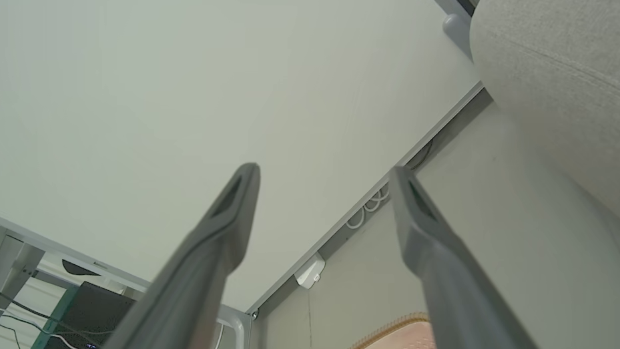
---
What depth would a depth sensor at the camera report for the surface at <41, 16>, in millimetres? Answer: 543 mm
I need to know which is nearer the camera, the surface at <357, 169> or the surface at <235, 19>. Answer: The surface at <235, 19>
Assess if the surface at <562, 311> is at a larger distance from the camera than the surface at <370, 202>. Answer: No
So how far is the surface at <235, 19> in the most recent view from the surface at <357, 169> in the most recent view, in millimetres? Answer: 408 mm
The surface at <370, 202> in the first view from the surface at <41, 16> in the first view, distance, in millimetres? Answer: 801 mm
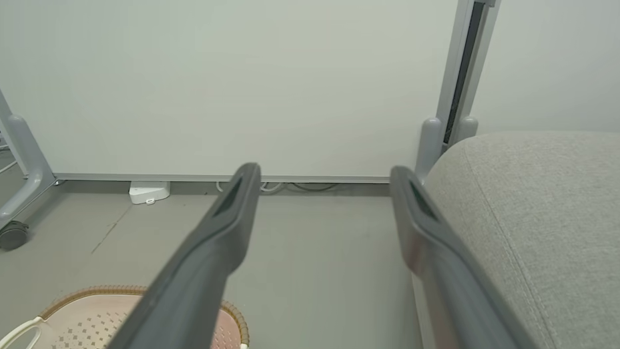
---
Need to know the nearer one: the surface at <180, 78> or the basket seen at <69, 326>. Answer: The basket seen at <69, 326>
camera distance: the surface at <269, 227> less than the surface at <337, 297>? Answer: No
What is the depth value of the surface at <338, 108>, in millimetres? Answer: 682 mm
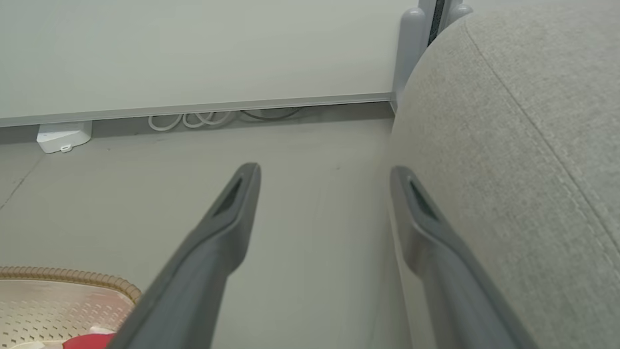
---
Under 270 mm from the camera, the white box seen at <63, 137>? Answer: No
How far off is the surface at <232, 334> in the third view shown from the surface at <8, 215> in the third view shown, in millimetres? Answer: 464 mm
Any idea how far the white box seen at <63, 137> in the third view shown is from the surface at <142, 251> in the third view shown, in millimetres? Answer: 345 mm
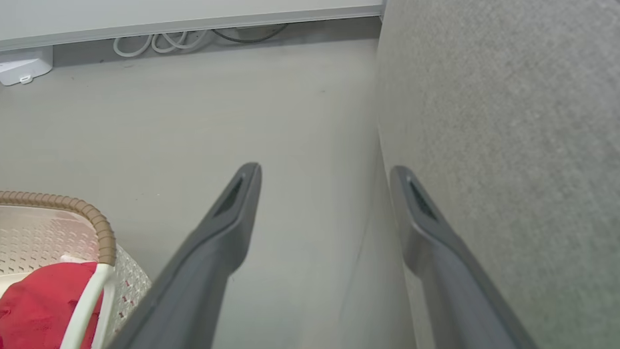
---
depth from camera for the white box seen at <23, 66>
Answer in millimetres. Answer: 587 mm
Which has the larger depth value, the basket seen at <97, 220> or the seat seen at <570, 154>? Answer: The basket
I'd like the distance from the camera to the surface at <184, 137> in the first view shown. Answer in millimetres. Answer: 682 mm
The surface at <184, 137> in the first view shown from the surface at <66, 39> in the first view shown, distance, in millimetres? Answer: 259 mm
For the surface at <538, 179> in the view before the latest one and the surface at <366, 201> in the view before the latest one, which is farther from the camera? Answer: The surface at <366, 201> in the view before the latest one
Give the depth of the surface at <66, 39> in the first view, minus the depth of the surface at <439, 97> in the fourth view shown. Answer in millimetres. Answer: 392 mm
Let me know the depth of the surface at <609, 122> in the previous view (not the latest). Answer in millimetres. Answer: 141 mm
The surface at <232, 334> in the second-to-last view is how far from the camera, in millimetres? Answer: 419 mm
